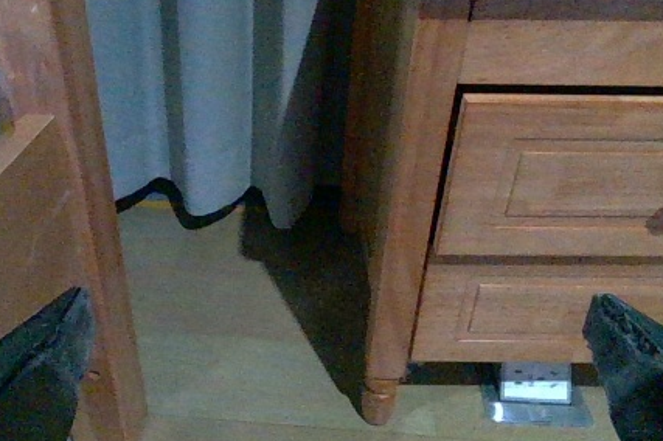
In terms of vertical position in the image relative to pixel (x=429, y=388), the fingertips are further up.
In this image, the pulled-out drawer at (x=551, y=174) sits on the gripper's right.
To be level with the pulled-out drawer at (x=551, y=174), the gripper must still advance 327 mm.
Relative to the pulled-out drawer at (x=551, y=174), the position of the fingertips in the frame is lower.
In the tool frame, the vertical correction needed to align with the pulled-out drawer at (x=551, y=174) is 156 mm down.
